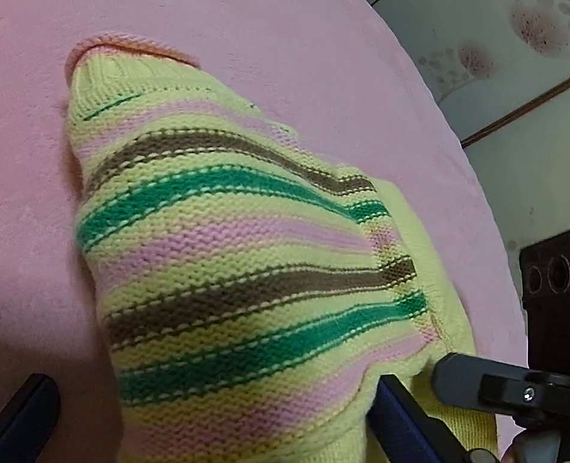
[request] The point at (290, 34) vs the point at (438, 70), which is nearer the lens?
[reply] point at (290, 34)
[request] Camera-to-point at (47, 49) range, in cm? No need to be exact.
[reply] 18
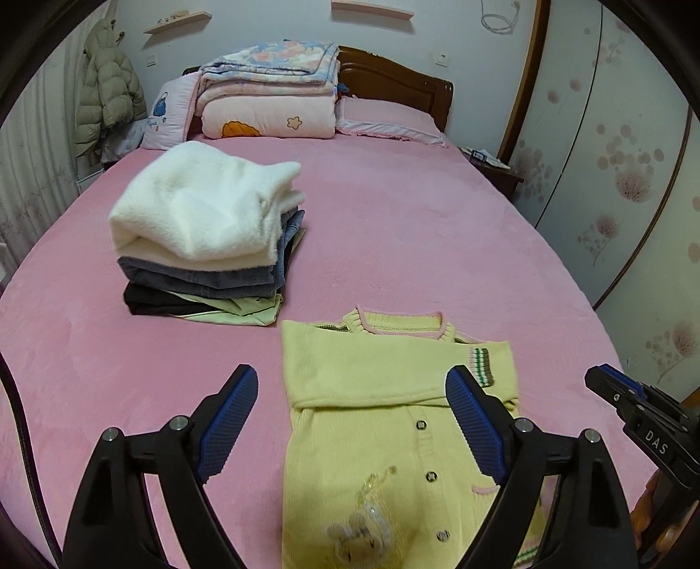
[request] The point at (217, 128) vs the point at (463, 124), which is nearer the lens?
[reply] point at (217, 128)
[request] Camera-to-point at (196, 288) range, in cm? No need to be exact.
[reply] 35
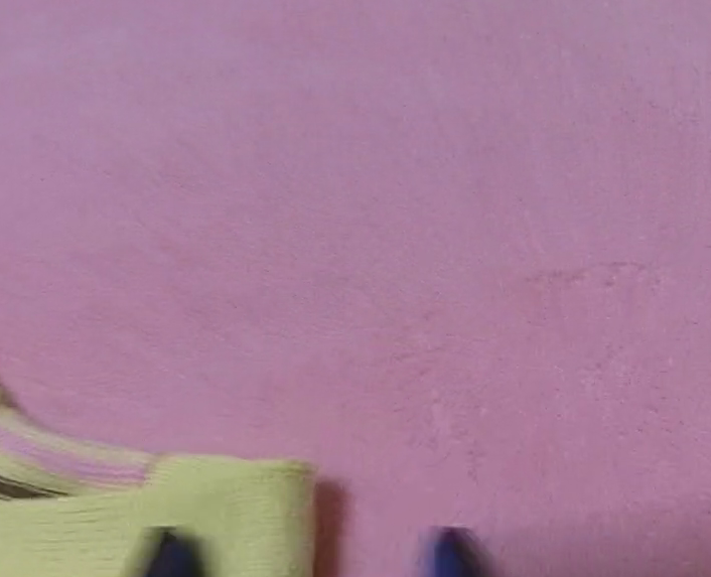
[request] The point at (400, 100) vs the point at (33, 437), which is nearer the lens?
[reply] point at (33, 437)
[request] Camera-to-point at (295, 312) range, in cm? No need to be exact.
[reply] 16
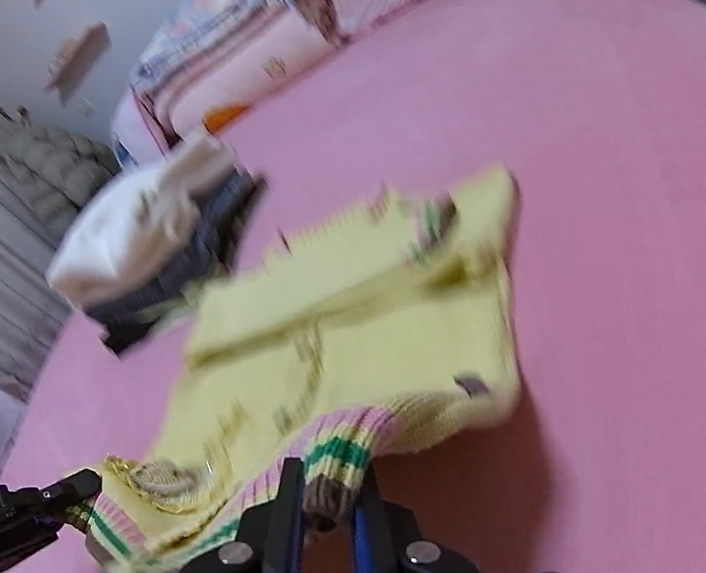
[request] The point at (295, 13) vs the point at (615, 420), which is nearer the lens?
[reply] point at (615, 420)
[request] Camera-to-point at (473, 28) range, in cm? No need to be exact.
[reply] 67
